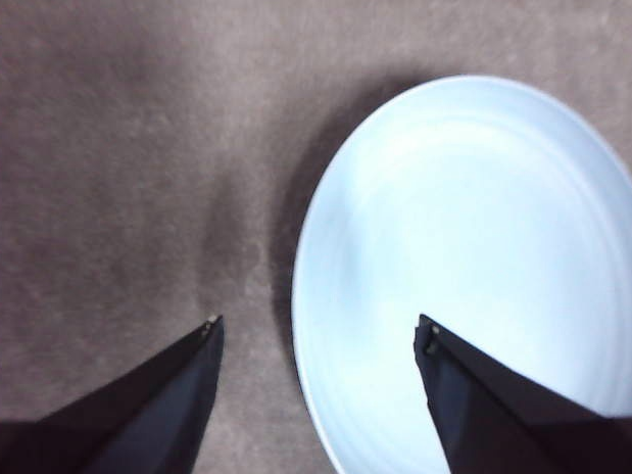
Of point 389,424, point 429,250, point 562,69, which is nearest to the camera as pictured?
point 389,424

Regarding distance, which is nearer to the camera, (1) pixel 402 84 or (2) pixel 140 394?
(2) pixel 140 394

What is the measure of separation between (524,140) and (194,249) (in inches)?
6.61

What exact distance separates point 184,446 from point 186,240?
0.089 metres

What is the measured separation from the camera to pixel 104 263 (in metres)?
0.168

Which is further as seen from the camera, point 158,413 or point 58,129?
point 58,129

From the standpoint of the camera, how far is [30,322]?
157mm

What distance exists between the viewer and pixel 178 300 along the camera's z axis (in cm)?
17.4

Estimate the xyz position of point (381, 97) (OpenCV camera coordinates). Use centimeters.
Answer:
(3.1, -6.7, 22.1)

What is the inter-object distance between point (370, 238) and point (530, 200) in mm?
94

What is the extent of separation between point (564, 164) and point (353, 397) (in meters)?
0.160

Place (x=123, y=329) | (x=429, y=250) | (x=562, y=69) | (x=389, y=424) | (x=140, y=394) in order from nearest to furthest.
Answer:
(x=140, y=394) → (x=123, y=329) → (x=389, y=424) → (x=429, y=250) → (x=562, y=69)

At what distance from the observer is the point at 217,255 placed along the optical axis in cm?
18.2

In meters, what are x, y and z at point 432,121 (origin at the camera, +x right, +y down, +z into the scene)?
(0.053, -0.052, 0.210)

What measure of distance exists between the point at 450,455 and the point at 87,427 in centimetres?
8.2

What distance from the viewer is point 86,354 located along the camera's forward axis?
0.161 meters

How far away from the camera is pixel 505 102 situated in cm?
22.0

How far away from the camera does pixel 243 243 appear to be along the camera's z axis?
0.612ft

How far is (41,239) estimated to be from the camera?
0.531 ft

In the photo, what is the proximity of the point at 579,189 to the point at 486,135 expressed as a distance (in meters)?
0.061

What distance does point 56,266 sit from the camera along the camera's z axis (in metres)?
0.162

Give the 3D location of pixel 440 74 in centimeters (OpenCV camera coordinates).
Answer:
(6.3, -8.3, 23.6)

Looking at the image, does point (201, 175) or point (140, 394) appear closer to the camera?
point (140, 394)
